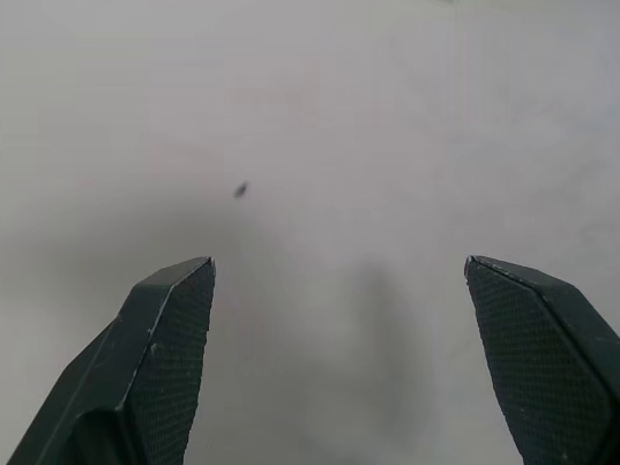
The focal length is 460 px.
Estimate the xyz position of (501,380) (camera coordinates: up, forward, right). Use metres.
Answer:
(-0.029, 0.088, 0.037)

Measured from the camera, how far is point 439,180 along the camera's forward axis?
186 mm

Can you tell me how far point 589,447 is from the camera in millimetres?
62

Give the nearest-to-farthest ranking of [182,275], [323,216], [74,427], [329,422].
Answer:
[74,427] < [182,275] < [329,422] < [323,216]

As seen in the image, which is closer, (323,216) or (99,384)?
(99,384)

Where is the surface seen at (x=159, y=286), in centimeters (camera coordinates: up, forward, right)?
(-0.9, 7.6, -2.5)

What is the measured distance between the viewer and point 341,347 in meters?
0.137

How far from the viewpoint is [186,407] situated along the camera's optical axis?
79mm

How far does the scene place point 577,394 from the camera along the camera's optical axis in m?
0.064

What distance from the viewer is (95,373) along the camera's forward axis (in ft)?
0.200

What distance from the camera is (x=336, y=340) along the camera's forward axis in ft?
0.455

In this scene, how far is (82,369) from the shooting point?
0.062 m

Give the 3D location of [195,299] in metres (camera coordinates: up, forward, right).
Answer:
(-0.013, 0.089, -0.022)

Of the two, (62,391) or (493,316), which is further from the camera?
(493,316)

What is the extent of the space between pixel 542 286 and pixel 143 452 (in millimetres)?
67

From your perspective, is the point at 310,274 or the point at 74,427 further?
the point at 310,274

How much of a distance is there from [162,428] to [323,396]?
0.067m

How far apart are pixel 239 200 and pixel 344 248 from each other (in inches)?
1.71

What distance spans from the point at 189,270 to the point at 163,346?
0.073 ft

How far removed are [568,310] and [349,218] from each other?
101 millimetres

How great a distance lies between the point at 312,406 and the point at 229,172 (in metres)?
0.096

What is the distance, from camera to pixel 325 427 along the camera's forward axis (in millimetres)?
121

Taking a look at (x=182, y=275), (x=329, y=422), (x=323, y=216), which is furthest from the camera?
(x=323, y=216)
